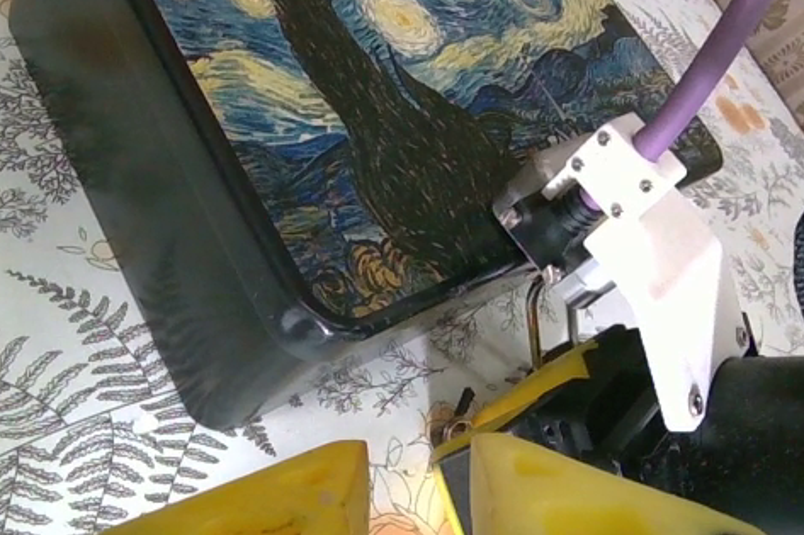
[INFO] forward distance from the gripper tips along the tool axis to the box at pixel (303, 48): 5 in
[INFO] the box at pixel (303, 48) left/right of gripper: left
